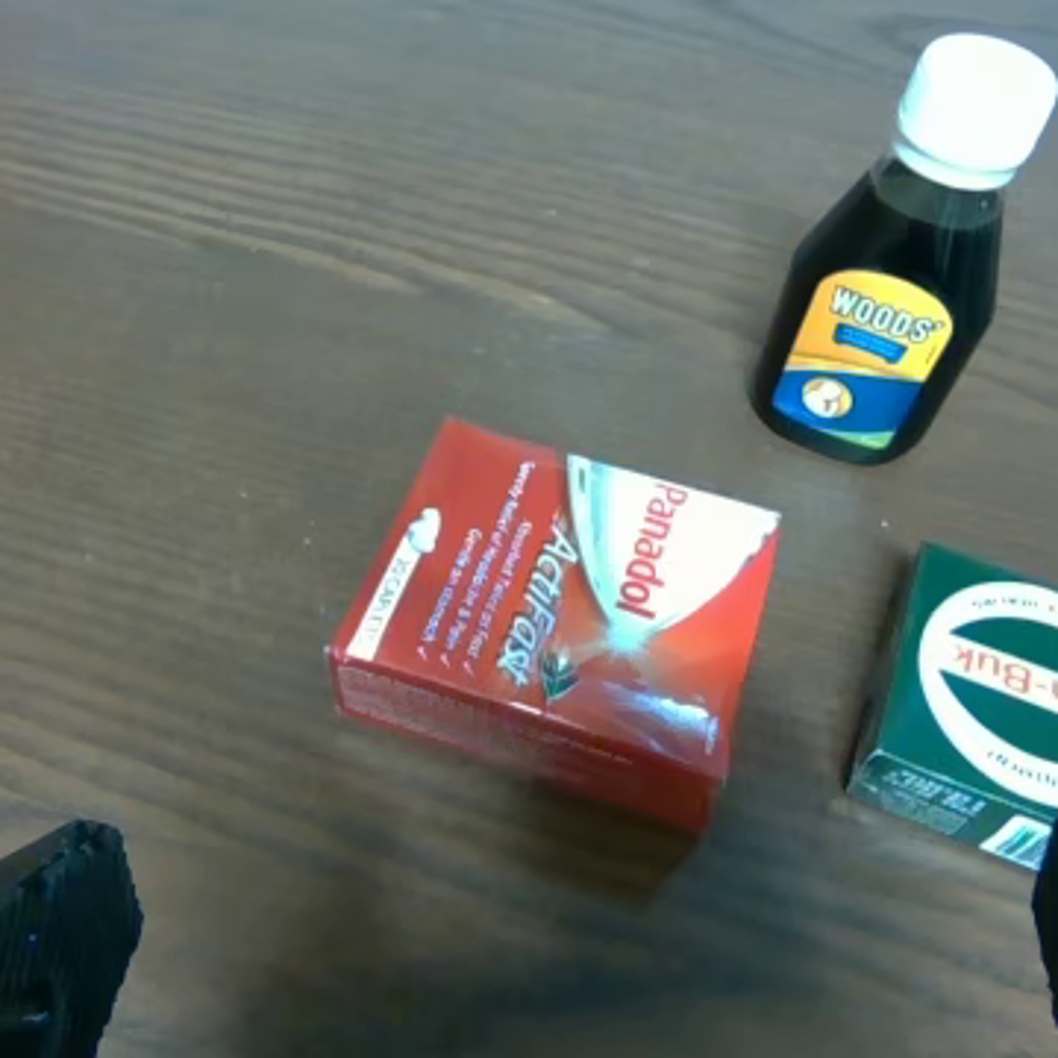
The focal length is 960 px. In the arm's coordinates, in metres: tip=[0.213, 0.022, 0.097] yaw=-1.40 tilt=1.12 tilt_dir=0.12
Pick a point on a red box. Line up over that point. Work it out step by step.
Red box: pixel (556, 624)
Going straight down, the gripper lands at: (494, 1056)
Gap right in the picture ≈ 0.009 m
Gap up in the picture ≈ 0.079 m
Picture right, in the arm's axes = (cos(yaw), sin(yaw)) = (cos(-1.40), sin(-1.40)) = (0.170, -0.985)
Picture up, in the arm's axes = (-sin(yaw), cos(yaw)) = (0.985, 0.170)
Move = gap right × picture right + gap up × picture up = 0.009 × (0.170, -0.985) + 0.079 × (0.985, 0.170) = (0.079, 0.005) m
New position = tip + move = (0.213, 0.022) + (0.079, 0.005) = (0.292, 0.027) m
Distance to move = √(0.079² + 0.005²) = 0.079 m
Lined up already (within 0.02 m)? 0.079 ≥ 0.02, so no
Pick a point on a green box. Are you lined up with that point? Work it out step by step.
Green box: pixel (1024, 706)
Going straight down, the gripper lands at: (494, 1056)
Gap right in the picture ≈ 0.113 m
Gap up in the picture ≈ 0.067 m
Picture right, in the arm's axes = (cos(yaw), sin(yaw)) = (cos(-1.40), sin(-1.40)) = (0.170, -0.985)
Picture up, in the arm's axes = (-sin(yaw), cos(yaw)) = (0.985, 0.170)
Move = gap right × picture right + gap up × picture up = 0.113 × (0.170, -0.985) + 0.067 × (0.985, 0.170) = (0.085, -0.100) m
New position = tip + move = (0.213, 0.022) + (0.085, -0.100) = (0.298, -0.078) m
Distance to move = √(0.085² + (-0.100)²) = 0.131 m
Lined up (within 0.02 m)? 0.131 ≥ 0.02, so no
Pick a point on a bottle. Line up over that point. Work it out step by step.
Bottle: pixel (886, 295)
Going straight down, the gripper lands at: (494, 1056)
Gap right in the picture ≈ 0.086 m
Gap up in the picture ≈ 0.159 m
Picture right, in the arm's axes = (cos(yaw), sin(yaw)) = (cos(-1.40), sin(-1.40)) = (0.170, -0.985)
Picture up, in the arm's axes = (-sin(yaw), cos(yaw)) = (0.985, 0.170)
Move = gap right × picture right + gap up × picture up = 0.086 × (0.170, -0.985) + 0.159 × (0.985, 0.170) = (0.171, -0.058) m
New position = tip + move = (0.213, 0.022) + (0.171, -0.058) = (0.384, -0.036) m
Distance to move = √(0.171² + (-0.058)²) = 0.181 m
Lined up already (within 0.02 m)? 0.181 ≥ 0.02, so no
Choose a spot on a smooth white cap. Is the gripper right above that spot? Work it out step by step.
Smooth white cap: pixel (983, 98)
Going straight down, the gripper lands at: (494, 1056)
Gap right in the picture ≈ 0.091 m
Gap up in the picture ≈ 0.166 m
Picture right, in the arm's axes = (cos(yaw), sin(yaw)) = (cos(-1.40), sin(-1.40)) = (0.170, -0.985)
Picture up, in the arm's axes = (-sin(yaw), cos(yaw)) = (0.985, 0.170)
Move = gap right × picture right + gap up × picture up = 0.091 × (0.170, -0.985) + 0.166 × (0.985, 0.170) = (0.179, -0.061) m
New position = tip + move = (0.213, 0.022) + (0.179, -0.061) = (0.392, -0.039) m
Distance to move = √(0.179² + (-0.061)²) = 0.189 m
Lined up (within 0.02 m)? 0.189 ≥ 0.02, so no
